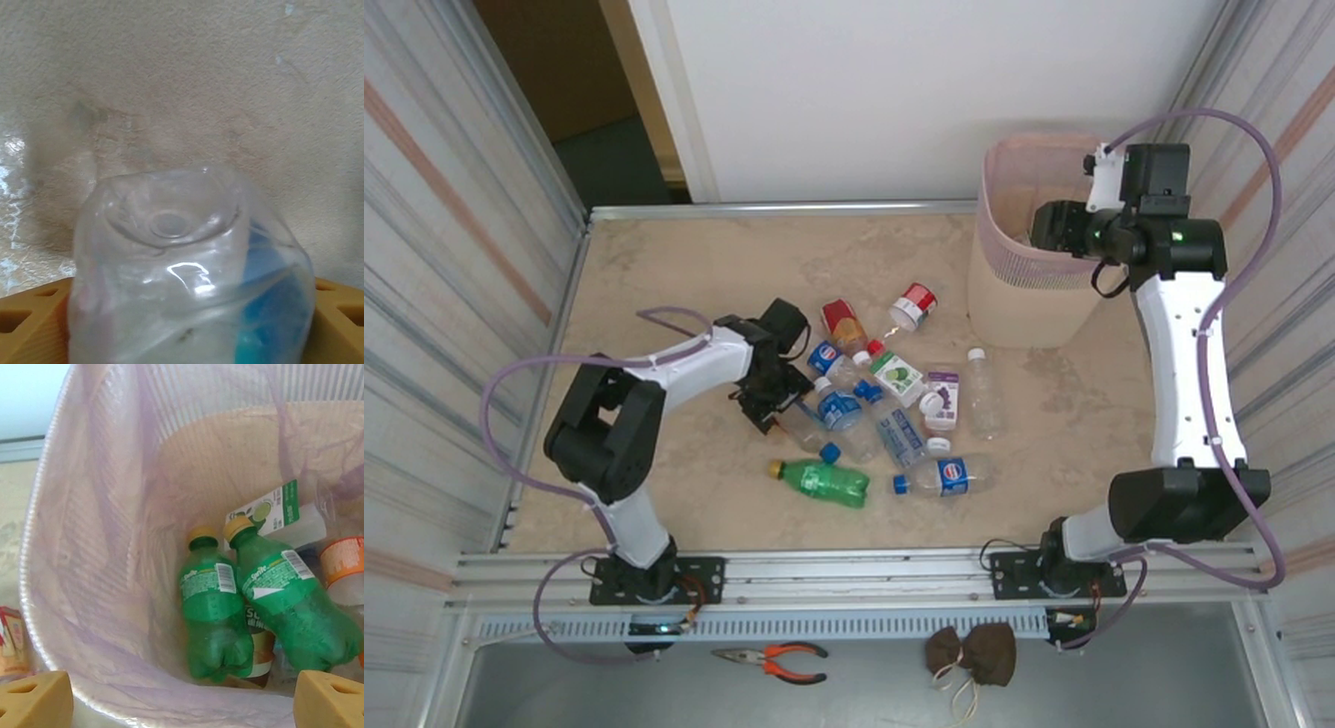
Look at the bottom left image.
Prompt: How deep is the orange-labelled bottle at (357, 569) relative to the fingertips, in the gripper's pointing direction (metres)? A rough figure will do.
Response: 0.21 meters forward.

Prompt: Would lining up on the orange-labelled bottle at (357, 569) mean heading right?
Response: yep

